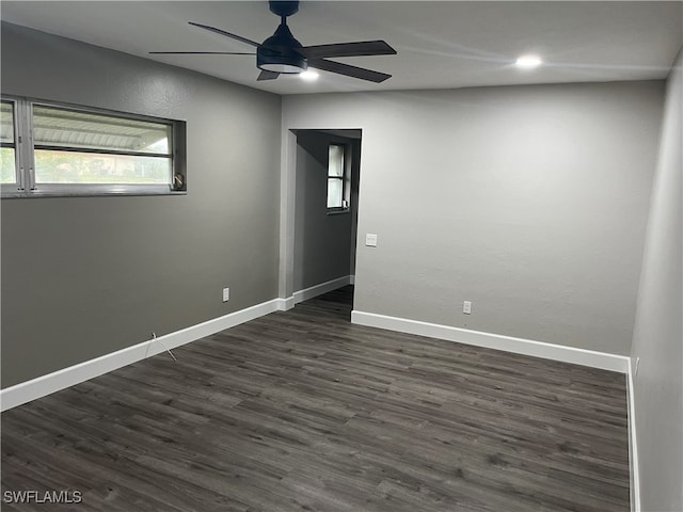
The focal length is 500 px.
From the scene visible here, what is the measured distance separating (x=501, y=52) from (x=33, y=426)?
3.77 meters

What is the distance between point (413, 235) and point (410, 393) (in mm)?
1829

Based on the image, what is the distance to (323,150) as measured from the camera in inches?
253

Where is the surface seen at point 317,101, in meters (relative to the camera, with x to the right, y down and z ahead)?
(-0.26, -1.65, 5.38)

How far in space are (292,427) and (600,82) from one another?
3638 mm

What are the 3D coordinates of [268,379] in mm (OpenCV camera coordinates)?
(-570, 961, 3918)

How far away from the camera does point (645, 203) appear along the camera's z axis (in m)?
4.13

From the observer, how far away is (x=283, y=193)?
5.77 meters

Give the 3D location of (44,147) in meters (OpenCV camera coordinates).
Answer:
(-2.02, -0.73, 3.41)

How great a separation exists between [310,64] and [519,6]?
1108mm

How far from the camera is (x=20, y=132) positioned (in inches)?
127

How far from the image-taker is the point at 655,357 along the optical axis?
243 centimetres

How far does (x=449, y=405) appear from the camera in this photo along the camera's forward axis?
358 centimetres

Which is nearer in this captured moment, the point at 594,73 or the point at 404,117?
the point at 594,73

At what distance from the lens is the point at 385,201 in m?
5.19

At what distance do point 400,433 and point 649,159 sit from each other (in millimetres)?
2981

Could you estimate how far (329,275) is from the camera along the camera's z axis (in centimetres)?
698

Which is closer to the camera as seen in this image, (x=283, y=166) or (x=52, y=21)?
(x=52, y=21)

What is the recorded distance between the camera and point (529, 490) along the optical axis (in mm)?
2637

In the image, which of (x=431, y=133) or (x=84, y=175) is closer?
(x=84, y=175)

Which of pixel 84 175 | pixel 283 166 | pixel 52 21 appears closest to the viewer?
pixel 52 21

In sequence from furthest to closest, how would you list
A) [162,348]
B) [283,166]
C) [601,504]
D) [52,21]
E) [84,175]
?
[283,166] > [162,348] > [84,175] > [52,21] > [601,504]

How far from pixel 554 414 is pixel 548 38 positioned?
2457 mm
